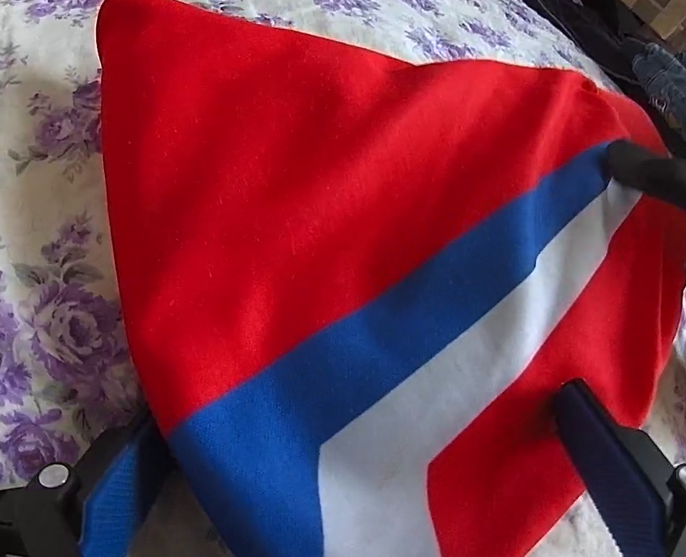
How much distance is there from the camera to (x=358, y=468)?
3.48 inches

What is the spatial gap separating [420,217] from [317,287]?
0.114ft

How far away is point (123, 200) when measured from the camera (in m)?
0.097

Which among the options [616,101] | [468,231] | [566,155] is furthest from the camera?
[616,101]

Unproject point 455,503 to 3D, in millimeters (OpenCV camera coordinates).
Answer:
(25, 53, 91)

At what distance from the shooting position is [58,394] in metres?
0.091

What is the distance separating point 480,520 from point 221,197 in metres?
0.099

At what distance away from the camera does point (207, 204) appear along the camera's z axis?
0.099m

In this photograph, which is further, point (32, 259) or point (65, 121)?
point (65, 121)

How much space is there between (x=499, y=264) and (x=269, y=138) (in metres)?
0.070

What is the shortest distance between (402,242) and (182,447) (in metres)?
0.073

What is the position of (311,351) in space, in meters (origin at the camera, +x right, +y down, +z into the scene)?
(-0.007, 0.016, 0.097)

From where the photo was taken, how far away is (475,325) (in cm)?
10.7

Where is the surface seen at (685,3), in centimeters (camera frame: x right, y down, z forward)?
(56.9, -46.2, 45.6)

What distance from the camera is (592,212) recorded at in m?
0.134

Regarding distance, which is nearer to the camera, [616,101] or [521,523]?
[521,523]

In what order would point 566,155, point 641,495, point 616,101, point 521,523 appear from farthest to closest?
point 616,101, point 566,155, point 521,523, point 641,495

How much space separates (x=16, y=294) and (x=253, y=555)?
0.091 metres

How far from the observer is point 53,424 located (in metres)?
0.087

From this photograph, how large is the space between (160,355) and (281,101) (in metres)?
0.073

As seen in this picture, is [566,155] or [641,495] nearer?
[641,495]

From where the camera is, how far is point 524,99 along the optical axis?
14.0cm

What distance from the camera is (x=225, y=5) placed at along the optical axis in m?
0.193
